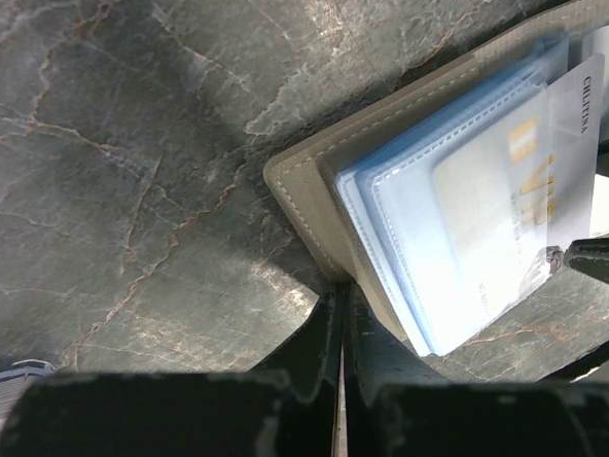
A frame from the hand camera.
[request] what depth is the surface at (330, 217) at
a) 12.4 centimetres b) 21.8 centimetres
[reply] a
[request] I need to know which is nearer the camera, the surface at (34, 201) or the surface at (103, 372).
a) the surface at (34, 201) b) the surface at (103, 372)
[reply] a
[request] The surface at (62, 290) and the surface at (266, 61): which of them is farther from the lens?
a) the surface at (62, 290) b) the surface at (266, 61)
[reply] a
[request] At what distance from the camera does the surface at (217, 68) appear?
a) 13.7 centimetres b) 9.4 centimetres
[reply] b
